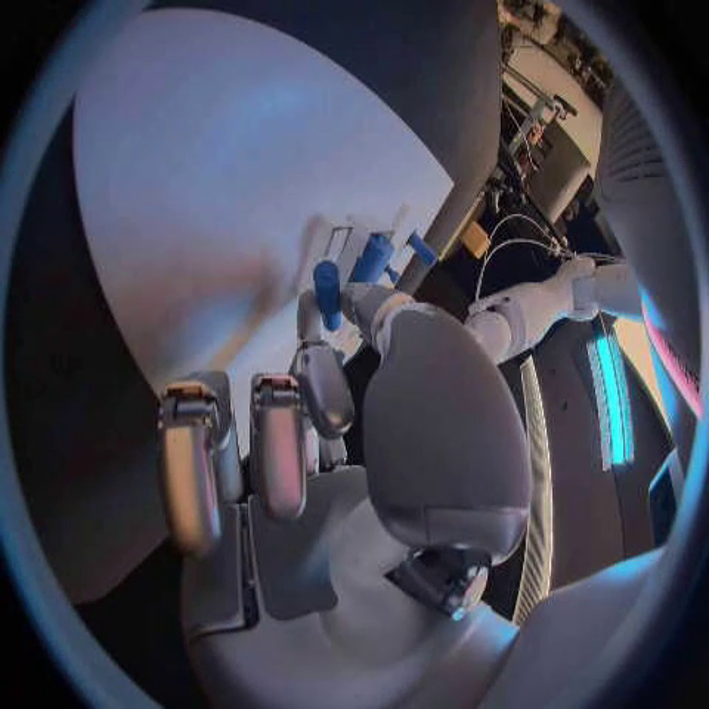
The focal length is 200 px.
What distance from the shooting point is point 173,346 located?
0.080 meters

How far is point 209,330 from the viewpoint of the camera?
0.315 ft

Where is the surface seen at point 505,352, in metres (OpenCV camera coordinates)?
(0.312, -0.002, 0.329)

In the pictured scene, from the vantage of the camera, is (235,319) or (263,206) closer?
(263,206)

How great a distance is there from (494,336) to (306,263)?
359mm

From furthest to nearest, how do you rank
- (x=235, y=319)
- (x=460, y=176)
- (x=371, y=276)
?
(x=460, y=176), (x=371, y=276), (x=235, y=319)

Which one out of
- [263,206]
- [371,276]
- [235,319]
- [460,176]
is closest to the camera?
[263,206]

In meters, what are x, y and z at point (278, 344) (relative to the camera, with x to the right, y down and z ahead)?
(-0.065, -0.006, 0.172)

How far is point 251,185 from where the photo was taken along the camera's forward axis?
6.8 centimetres

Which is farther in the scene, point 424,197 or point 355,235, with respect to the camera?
point 424,197

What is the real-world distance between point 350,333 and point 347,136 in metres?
0.285

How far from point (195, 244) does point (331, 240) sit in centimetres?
8.0

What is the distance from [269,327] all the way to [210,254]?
76 mm

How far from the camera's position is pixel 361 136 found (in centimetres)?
9.1

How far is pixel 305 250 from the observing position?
0.124m

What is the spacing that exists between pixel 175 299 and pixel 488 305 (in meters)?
0.469

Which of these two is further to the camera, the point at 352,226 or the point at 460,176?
the point at 460,176

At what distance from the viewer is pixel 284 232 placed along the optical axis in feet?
0.331

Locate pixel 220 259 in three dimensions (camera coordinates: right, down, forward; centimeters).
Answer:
(-6.2, -3.6, 7.9)

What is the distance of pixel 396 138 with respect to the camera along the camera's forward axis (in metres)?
0.111

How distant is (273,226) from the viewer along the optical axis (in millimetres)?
93

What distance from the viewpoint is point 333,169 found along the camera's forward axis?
0.096 meters

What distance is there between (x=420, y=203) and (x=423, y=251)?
52 millimetres
